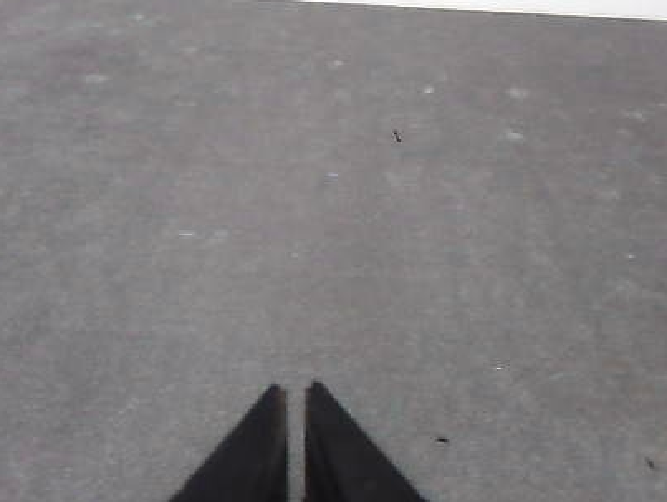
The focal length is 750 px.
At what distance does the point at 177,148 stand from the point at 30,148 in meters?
0.086

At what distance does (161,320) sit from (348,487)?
242 millimetres

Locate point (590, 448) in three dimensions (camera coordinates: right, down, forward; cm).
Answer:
(9.2, 7.1, 28.0)

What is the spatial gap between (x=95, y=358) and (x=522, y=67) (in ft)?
1.412

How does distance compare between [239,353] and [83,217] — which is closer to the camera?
[239,353]

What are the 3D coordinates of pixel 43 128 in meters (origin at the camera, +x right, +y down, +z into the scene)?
(-0.179, -0.076, 0.456)

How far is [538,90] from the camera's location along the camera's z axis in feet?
1.839

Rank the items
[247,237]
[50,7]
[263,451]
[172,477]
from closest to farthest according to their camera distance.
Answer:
[263,451], [172,477], [247,237], [50,7]

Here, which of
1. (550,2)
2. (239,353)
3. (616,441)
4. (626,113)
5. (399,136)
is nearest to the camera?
(616,441)

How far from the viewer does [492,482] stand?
263 millimetres

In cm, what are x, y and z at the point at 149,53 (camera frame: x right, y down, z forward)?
(-14.2, -15.3, 57.2)

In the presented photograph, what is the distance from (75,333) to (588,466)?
203 millimetres

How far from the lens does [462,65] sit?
1.946 feet

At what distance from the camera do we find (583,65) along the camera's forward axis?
24.01 inches

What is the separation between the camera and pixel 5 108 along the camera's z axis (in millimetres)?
475

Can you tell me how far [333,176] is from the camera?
0.432 metres

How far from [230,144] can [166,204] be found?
78 mm

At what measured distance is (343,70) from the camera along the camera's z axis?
22.48 inches

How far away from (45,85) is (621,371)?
0.407 meters

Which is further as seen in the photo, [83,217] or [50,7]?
[50,7]

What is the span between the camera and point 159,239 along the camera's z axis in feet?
1.207

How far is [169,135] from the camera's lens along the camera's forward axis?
46.1 cm

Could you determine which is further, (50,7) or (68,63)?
(50,7)
